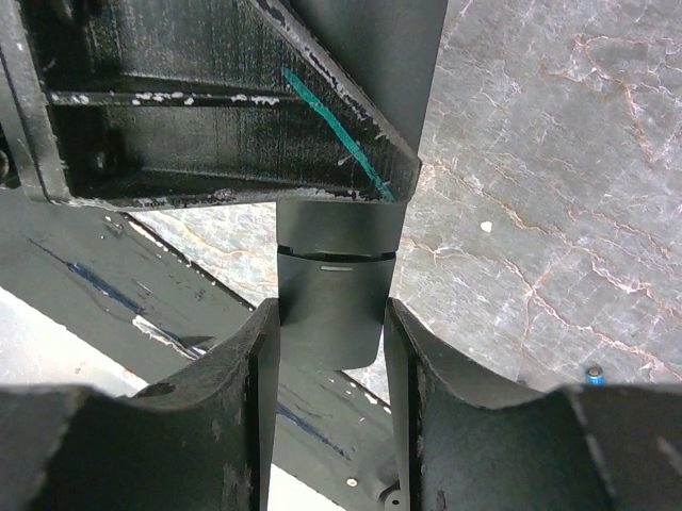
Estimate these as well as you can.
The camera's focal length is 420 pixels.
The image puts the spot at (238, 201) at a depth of 9.8 cm.
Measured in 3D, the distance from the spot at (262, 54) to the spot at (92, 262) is 27.5 cm.
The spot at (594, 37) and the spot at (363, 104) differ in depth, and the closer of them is the spot at (363, 104).
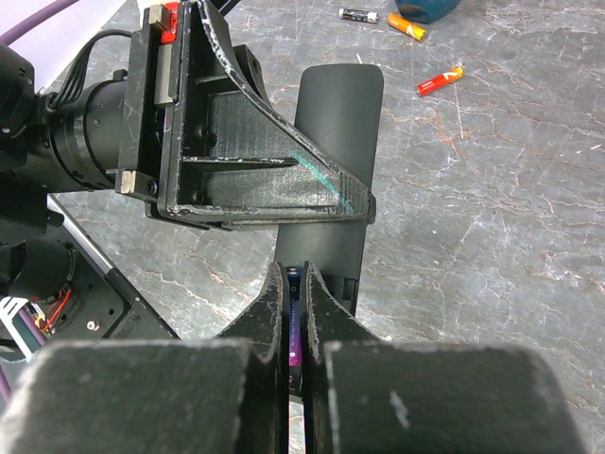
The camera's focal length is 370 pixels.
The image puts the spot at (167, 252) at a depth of 37.4 cm.
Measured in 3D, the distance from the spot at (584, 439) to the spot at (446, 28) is 36.5 cm.
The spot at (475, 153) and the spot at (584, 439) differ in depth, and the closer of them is the spot at (584, 439).
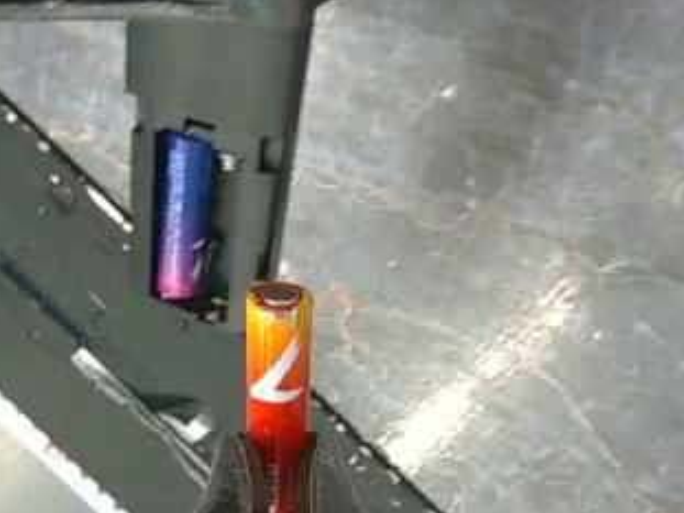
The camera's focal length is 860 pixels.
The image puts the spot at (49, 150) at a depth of 36.2 cm.
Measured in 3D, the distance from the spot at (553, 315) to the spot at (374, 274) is 6.9 cm.
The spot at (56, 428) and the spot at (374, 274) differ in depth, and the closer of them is the spot at (374, 274).
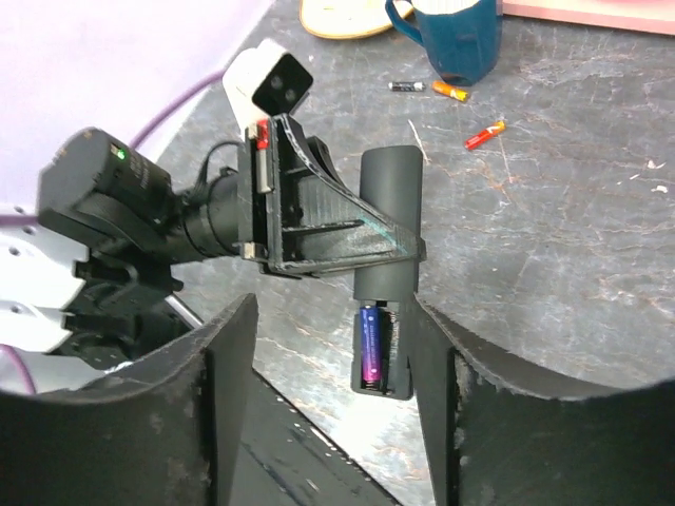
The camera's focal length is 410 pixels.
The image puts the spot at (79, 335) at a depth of 36.1 cm.
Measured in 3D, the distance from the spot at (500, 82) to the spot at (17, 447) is 50.7 cm.
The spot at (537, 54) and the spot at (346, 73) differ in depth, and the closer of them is the spot at (537, 54).
